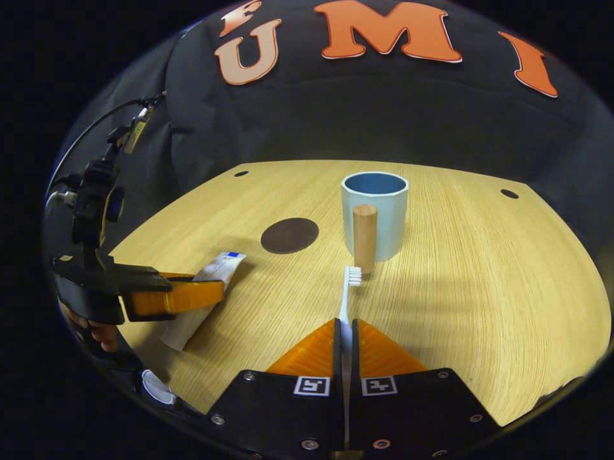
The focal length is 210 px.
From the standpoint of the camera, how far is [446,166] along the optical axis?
0.49 meters

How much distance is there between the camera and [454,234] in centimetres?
25.4

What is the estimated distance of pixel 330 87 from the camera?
0.46 meters

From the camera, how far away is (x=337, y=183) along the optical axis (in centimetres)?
46.0

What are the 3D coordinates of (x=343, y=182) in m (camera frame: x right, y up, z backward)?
(0.039, 0.060, -0.219)

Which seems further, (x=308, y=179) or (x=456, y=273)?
(x=308, y=179)

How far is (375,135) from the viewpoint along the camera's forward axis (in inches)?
20.81

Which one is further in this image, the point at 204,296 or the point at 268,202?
the point at 268,202

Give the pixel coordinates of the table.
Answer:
(495, 287)

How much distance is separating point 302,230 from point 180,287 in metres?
0.21

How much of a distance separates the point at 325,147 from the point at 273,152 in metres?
0.20

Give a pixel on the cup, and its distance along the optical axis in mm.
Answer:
[375,214], 171 mm

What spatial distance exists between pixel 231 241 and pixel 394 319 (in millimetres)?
282

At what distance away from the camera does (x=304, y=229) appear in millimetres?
325

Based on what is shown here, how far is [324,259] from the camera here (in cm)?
26.5

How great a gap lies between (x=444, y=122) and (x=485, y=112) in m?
0.14

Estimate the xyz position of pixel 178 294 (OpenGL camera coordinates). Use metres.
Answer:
(-0.128, -0.067, -0.161)

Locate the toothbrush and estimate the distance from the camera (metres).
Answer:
(345, 316), 0.139 metres

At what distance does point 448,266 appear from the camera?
20.8 centimetres

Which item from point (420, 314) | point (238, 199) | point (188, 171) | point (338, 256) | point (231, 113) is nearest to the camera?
point (420, 314)
